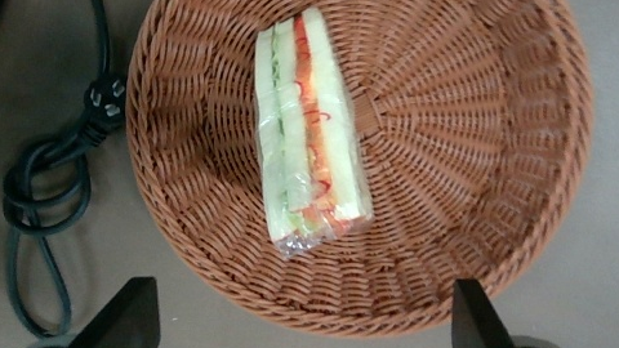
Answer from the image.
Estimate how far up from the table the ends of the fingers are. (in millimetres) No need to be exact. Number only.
213
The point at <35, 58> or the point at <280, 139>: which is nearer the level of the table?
point at <35, 58>
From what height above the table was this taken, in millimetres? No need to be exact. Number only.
366
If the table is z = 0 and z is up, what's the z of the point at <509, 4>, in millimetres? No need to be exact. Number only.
39
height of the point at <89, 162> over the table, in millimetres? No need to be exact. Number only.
0
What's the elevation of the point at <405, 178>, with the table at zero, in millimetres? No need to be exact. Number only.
18
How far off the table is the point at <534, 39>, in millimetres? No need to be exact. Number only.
43
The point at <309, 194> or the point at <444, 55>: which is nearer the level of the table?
point at <444, 55>
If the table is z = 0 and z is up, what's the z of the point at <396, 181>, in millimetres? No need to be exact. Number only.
18
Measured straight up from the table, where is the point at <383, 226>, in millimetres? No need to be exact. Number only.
15
